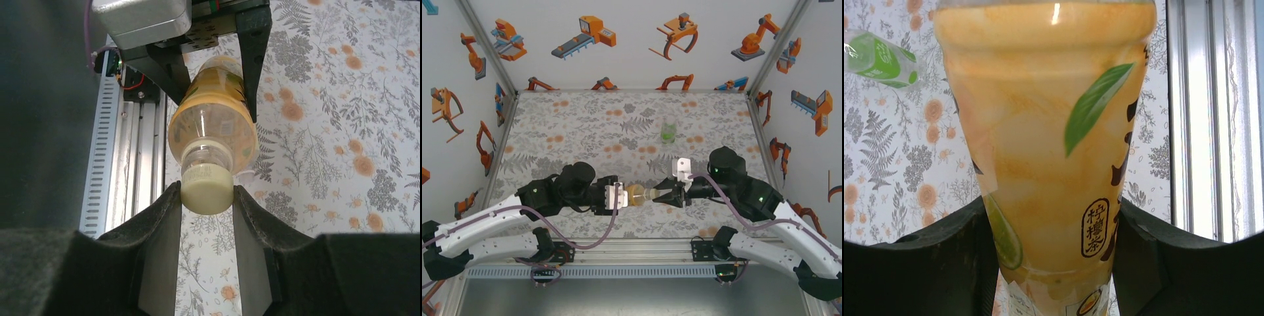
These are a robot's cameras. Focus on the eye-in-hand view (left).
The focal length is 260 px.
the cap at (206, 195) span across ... 2.8 centimeters
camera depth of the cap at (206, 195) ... 12.3 centimeters
